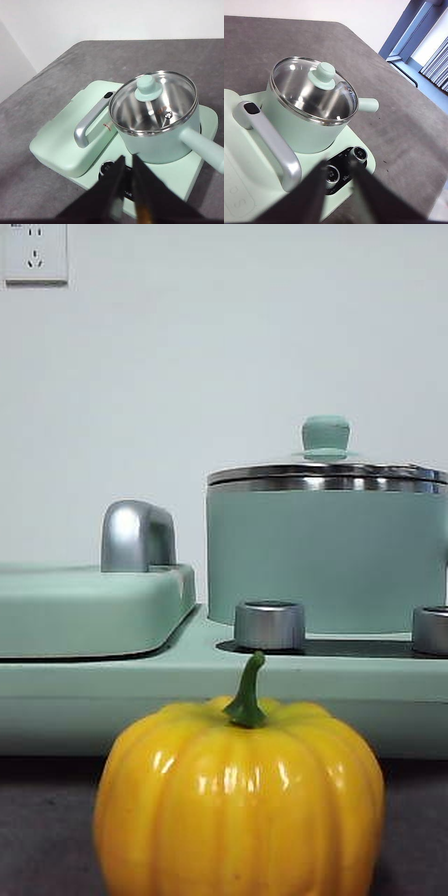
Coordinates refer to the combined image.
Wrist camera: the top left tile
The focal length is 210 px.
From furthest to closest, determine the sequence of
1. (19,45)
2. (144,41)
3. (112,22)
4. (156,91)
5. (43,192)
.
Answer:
(19,45)
(112,22)
(144,41)
(43,192)
(156,91)

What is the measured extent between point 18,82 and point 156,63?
110.3cm

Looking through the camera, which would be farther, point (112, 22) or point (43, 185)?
point (112, 22)

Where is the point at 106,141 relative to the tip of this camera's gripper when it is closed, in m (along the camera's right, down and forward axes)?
(-0.021, 0.031, 0.314)

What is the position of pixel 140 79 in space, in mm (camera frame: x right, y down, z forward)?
(47, -54, 339)

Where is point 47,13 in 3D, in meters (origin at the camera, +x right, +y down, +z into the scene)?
(-0.333, -0.509, 1.122)

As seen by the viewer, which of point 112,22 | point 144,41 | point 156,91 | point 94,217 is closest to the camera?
point 94,217

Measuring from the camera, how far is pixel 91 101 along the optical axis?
1.692 ft

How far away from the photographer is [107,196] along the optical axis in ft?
0.26

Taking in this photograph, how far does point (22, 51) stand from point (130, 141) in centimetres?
134.6

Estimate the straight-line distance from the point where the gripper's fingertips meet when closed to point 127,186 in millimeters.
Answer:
33

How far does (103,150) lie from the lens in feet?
1.43

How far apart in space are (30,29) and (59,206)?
1.19 m

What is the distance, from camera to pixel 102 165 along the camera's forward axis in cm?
38.7

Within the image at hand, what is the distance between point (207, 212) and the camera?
337mm

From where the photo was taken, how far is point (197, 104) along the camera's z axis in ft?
1.08

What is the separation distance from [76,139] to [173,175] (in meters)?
0.19

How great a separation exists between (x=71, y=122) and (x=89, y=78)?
335 millimetres

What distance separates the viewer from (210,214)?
0.33 meters

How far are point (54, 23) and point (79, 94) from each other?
75.0 centimetres

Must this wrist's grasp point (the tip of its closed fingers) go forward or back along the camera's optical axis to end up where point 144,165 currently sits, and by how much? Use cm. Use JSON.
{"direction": "back", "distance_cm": 1.8}

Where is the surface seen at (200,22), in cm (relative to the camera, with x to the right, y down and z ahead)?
(29.6, -30.2, 68.9)

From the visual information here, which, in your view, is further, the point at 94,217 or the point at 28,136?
the point at 28,136

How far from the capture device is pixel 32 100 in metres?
0.81

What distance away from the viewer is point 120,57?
0.82 meters

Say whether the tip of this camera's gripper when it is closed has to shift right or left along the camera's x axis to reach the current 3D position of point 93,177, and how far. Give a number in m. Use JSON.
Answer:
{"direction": "left", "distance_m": 0.043}

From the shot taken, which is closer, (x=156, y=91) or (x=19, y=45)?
(x=156, y=91)
